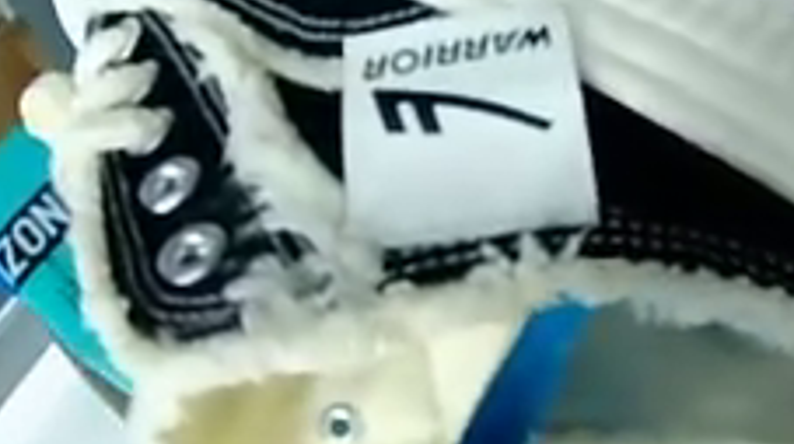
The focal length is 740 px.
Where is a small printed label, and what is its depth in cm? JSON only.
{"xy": [463, 103], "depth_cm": 10.9}
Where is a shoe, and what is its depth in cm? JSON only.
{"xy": [781, 215], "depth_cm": 10.0}
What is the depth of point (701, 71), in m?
0.108
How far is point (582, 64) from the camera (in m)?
0.111
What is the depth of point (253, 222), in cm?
11.1
